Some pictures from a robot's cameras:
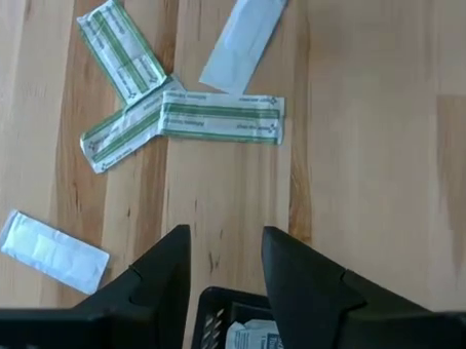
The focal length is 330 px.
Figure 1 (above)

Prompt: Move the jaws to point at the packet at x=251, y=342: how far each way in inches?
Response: 0.9 in right / 4.5 in down

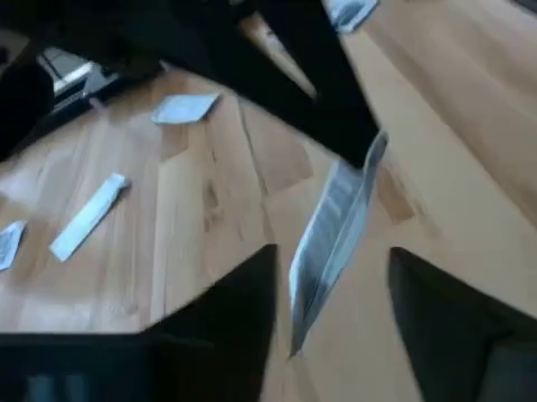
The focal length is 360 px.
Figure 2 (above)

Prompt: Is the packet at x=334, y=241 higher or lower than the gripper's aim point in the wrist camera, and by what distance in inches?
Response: 0.7 in up

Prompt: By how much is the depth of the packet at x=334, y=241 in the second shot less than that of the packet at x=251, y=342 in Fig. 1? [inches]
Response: 5.1 in

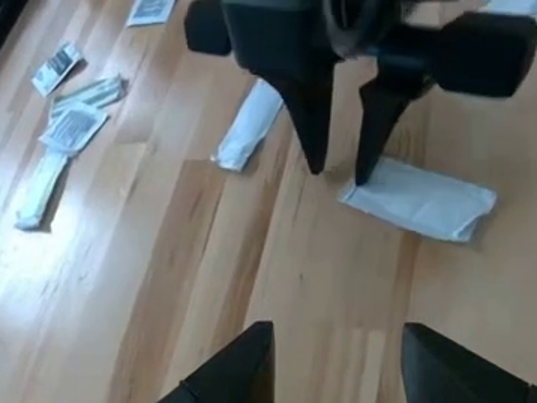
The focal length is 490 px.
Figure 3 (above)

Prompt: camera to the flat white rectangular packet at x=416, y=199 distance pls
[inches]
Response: 11.6 in

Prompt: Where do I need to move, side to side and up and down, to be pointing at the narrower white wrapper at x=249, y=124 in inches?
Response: 1.9 in left / 1.2 in up

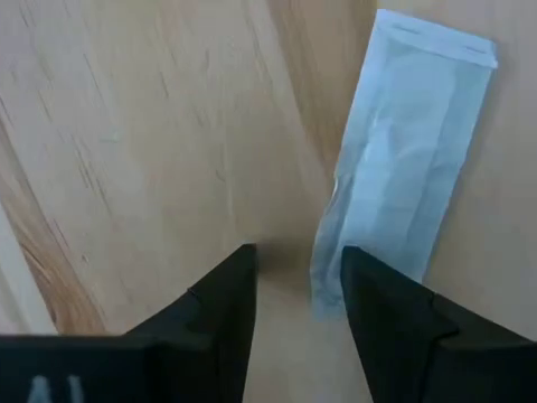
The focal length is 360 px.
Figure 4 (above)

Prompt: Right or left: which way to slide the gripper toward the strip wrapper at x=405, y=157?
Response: Right

